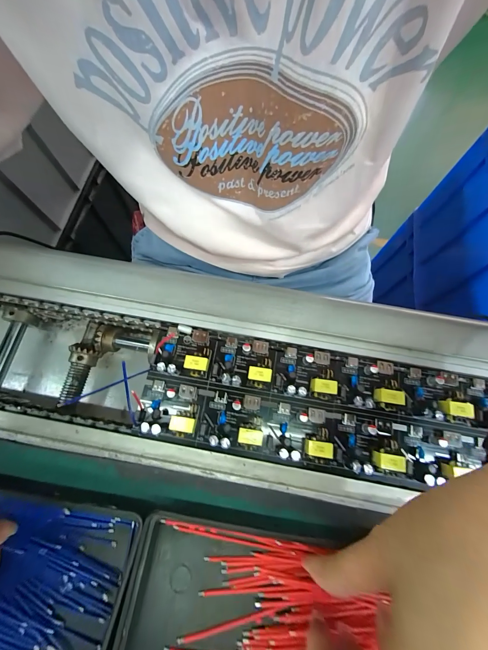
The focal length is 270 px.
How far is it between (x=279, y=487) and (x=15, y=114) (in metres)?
0.370

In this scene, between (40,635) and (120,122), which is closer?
(40,635)

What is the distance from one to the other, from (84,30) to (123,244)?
0.788m

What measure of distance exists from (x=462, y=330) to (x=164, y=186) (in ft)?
0.968

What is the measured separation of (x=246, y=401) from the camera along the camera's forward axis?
211 millimetres

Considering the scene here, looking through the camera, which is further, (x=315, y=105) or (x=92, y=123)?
(x=92, y=123)

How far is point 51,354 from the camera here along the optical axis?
332mm

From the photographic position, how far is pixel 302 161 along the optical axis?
0.202 metres

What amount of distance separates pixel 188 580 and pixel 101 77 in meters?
0.333

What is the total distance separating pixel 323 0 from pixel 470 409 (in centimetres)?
27.2

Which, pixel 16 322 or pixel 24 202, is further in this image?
pixel 24 202

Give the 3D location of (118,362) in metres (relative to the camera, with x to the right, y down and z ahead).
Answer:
(-0.155, 0.046, 0.330)

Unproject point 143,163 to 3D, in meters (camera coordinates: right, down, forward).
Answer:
(-0.089, -0.143, 0.236)

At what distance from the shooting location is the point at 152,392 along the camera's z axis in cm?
21.8

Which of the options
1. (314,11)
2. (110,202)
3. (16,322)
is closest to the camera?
(314,11)

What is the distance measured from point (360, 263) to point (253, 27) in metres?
0.305

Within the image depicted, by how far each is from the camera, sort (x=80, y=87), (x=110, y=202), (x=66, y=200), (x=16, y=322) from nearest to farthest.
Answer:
(x=80, y=87), (x=16, y=322), (x=66, y=200), (x=110, y=202)

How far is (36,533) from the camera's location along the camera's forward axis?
168mm

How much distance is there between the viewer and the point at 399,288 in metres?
0.805

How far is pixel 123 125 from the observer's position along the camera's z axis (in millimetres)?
212

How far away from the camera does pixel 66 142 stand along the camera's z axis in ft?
2.165

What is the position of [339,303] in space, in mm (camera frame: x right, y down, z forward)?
(85, -19, 235)

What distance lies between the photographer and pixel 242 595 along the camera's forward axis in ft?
0.525
